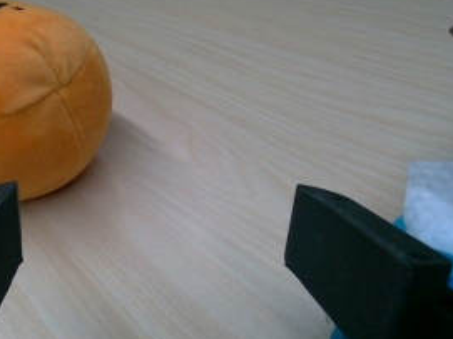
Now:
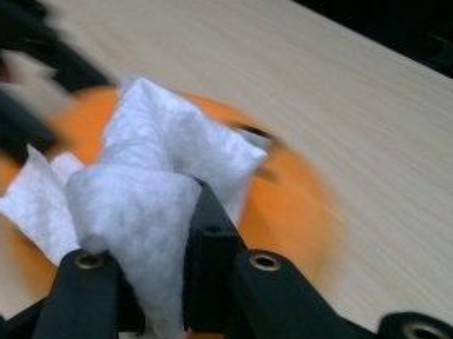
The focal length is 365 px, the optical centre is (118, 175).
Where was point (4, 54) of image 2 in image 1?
moved
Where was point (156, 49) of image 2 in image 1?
hidden
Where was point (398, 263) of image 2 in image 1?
[253, 107]
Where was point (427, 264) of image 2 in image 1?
[276, 102]
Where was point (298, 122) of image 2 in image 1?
[179, 38]
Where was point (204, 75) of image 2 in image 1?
[100, 28]
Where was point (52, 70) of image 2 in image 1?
moved
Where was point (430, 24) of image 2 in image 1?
out of view
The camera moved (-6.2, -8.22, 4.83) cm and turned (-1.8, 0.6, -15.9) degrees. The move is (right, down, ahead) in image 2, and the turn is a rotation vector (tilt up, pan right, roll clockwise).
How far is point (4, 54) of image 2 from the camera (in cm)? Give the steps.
In image 1: it moved, so can't triangulate
Depth by eye: about 21.2 cm
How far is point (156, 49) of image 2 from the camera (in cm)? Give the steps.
In image 1: hidden, so can't triangulate
Depth by eye: about 39.3 cm
